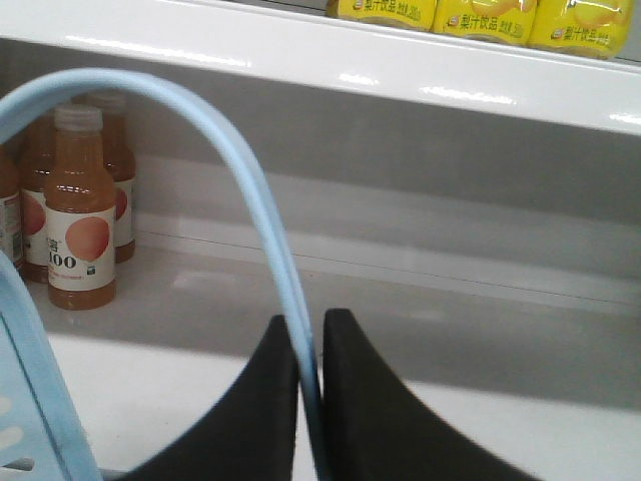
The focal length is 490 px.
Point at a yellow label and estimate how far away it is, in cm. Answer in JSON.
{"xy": [504, 20], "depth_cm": 30.9}
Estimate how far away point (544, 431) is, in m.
0.42
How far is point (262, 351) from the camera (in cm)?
9.4
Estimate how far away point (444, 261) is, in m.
0.65
